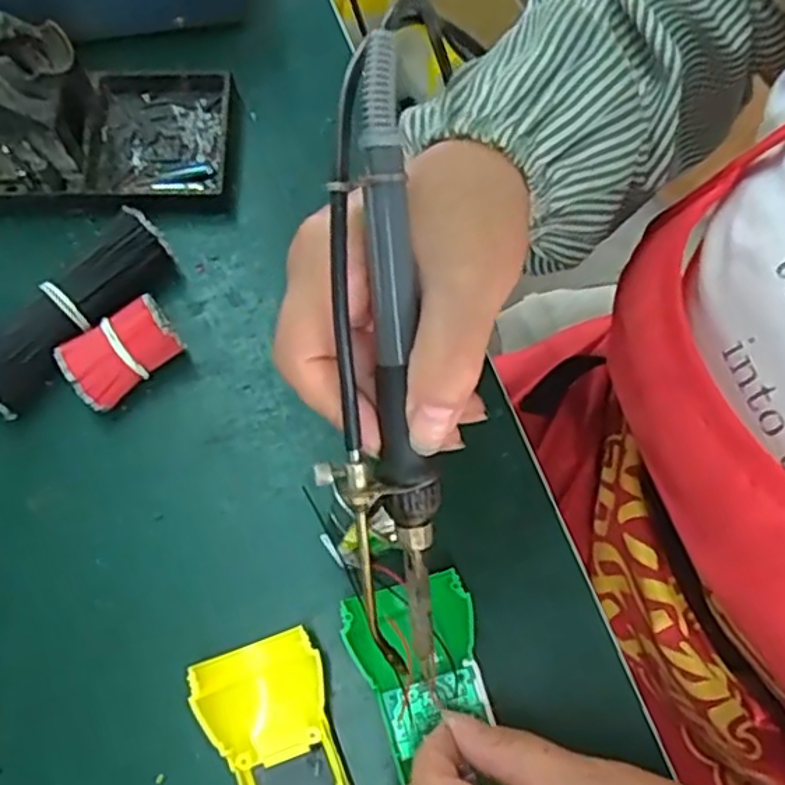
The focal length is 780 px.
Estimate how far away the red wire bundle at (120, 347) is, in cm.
35.7
